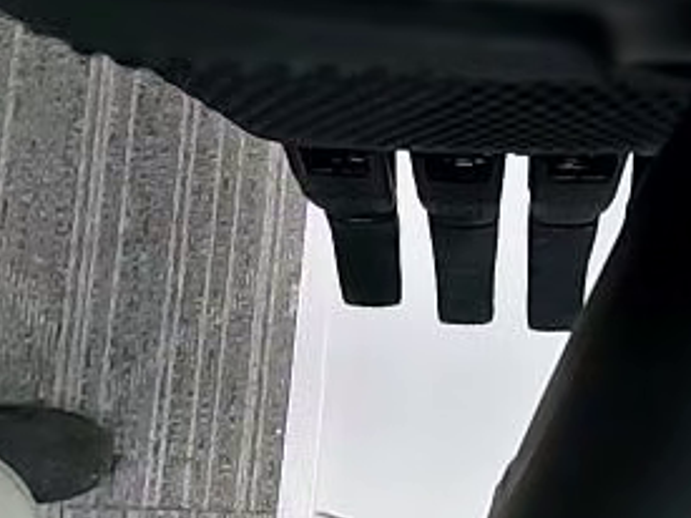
does the spot at pixel (43,237) sit further than 40 cm away from the lens
Answer: yes
Let me know the depth of the spot at pixel (172,204). Answer in a sentence.
Answer: It's about 68.3 cm away.
Which is closer: the spot at pixel (179,147), the spot at pixel (380,418)? Answer in a sentence.
Answer: The spot at pixel (380,418) is the nearer one.
quick q: the spot at pixel (611,310) under 2.6 cm from the cam?
Answer: no
